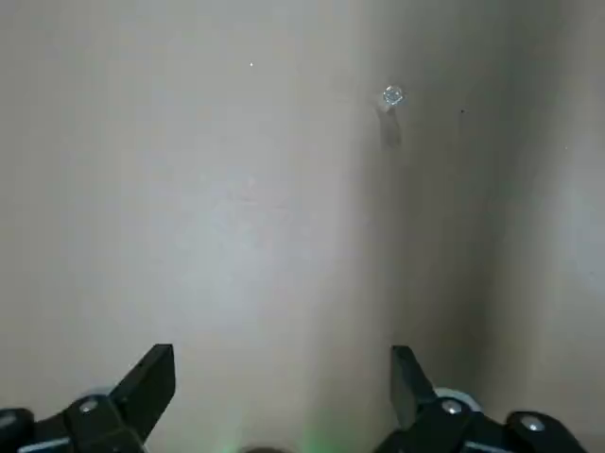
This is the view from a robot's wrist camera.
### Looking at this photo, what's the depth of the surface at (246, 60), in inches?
Roughly 22.0 inches

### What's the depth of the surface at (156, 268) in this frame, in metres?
Roughly 0.630 metres

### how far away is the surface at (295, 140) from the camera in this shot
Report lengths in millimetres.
Roughly 583 millimetres

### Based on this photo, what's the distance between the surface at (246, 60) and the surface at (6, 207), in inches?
Roughly 18.6 inches

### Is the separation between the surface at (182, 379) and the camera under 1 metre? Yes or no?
Yes

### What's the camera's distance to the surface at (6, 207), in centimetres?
Roughly 61.3 centimetres

